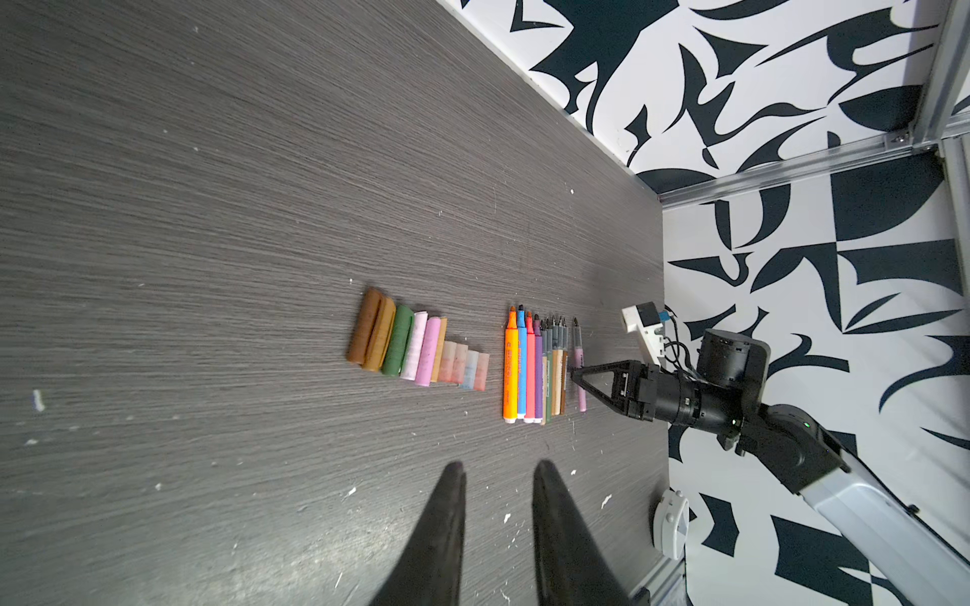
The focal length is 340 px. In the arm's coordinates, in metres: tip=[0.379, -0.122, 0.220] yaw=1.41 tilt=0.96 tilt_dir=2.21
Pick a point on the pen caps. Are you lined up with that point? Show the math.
Pen caps: pixel (424, 357)
Going straight down, the gripper lands at: (286, 404)
Gap right in the picture ≈ 0.103 m
Gap up in the picture ≈ 0.029 m
Picture right, in the arm's axes = (cos(yaw), sin(yaw)) = (cos(1.41), sin(1.41)) = (0.160, 0.987)
Picture up, in the arm's axes = (-sin(yaw), cos(yaw)) = (-0.987, 0.160)
Move = gap right × picture right + gap up × picture up = 0.103 × (0.160, 0.987) + 0.029 × (-0.987, 0.160) = (-0.012, 0.106) m
New position = tip + move = (0.379, -0.122) + (-0.012, 0.106) = (0.367, -0.016) m
Length of the move = √((-0.012)² + 0.106²) = 0.107 m
Lined up (within 0.02 m)? 0.107 ≥ 0.02, so no
